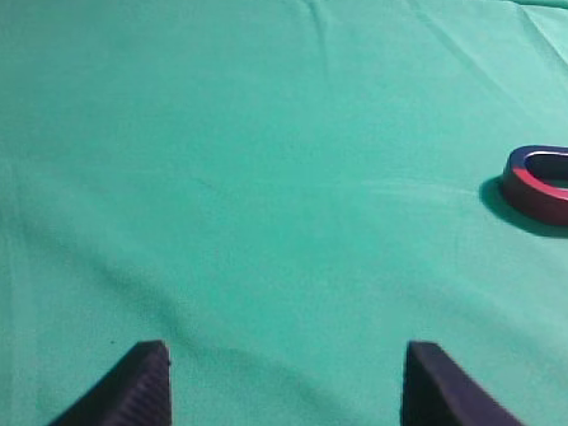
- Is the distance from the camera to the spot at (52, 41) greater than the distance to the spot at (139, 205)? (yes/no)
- Yes
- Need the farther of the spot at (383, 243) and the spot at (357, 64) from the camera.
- The spot at (357, 64)
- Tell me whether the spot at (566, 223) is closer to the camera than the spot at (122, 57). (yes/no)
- Yes
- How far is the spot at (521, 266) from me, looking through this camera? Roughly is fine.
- Roughly 0.30 m
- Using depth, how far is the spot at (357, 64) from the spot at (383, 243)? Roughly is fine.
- Roughly 0.19 m
